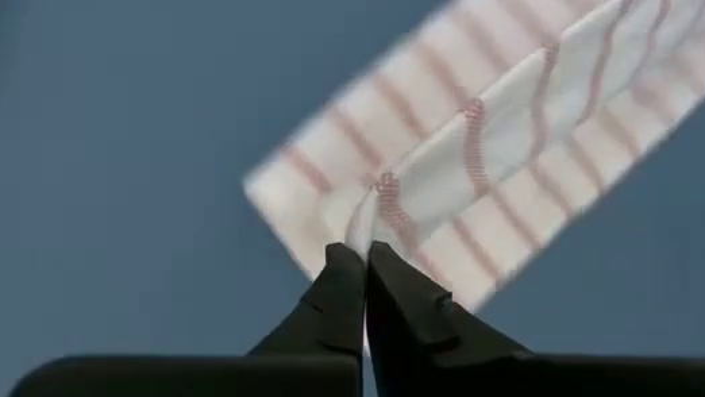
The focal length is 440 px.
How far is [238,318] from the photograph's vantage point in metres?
0.240

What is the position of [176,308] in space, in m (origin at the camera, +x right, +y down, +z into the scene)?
(-0.096, 0.060, 0.231)

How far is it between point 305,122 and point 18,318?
0.181 m

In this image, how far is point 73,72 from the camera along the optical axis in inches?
8.54

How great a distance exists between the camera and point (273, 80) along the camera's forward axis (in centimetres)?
24.4

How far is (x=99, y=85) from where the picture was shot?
220 mm

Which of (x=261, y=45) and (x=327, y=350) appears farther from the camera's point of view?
(x=261, y=45)

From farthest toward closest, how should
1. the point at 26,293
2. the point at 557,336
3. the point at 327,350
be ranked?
the point at 557,336 > the point at 26,293 > the point at 327,350

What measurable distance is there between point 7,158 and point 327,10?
7.41 inches

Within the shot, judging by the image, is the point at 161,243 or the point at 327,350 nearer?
the point at 327,350

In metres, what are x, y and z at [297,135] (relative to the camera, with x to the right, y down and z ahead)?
(-0.031, -0.035, 0.246)

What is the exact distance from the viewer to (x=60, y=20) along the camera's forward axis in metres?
0.215

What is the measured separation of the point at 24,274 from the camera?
212 millimetres

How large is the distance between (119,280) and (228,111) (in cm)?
10.8

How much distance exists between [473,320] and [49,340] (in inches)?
9.25

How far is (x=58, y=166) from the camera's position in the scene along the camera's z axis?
0.216 meters

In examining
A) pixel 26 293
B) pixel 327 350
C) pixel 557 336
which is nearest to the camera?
pixel 327 350

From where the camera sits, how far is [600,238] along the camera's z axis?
0.300 m

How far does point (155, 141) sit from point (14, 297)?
10.6cm

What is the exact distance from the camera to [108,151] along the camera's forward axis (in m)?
0.222

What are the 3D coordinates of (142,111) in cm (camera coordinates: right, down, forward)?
(-11.2, -4.7, 22.6)

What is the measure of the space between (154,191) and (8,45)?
0.103 m

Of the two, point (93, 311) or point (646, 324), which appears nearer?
point (93, 311)
